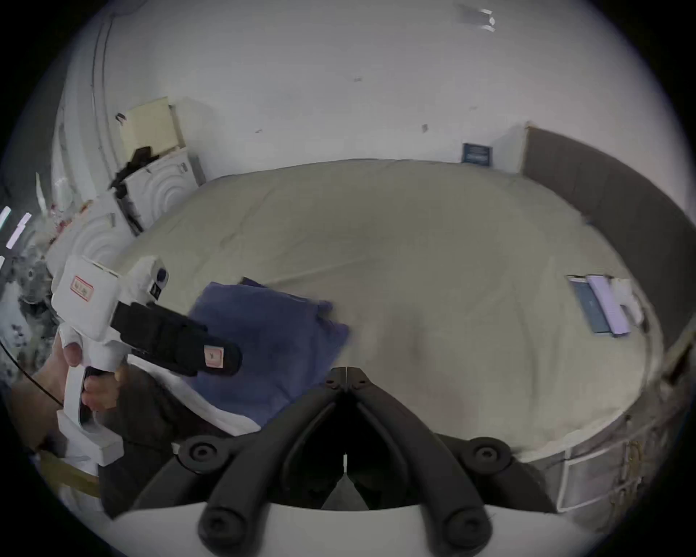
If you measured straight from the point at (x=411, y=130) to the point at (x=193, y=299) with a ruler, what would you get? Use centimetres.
117.6 cm.
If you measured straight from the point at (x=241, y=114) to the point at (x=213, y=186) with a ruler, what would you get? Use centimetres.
51.5 cm.
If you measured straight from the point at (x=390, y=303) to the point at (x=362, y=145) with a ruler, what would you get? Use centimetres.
105.4 cm.
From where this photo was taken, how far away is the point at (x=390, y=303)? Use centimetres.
28.0 cm.
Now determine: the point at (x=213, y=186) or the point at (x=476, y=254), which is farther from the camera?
The point at (x=213, y=186).
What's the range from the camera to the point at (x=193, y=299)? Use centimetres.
33.1 cm.
